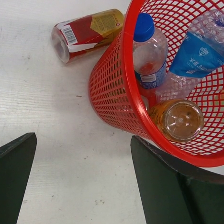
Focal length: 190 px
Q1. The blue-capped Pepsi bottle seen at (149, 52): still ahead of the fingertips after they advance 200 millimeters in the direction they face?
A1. No.

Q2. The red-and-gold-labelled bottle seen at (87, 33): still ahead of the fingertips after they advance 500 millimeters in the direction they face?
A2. No.

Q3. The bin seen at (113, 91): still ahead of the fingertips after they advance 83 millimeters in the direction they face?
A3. Yes.

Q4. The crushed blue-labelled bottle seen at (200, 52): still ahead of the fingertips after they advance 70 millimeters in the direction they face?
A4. Yes.

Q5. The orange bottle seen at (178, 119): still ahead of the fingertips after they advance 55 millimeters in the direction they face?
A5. Yes.

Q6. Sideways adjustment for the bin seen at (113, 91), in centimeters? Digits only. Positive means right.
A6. +3.7

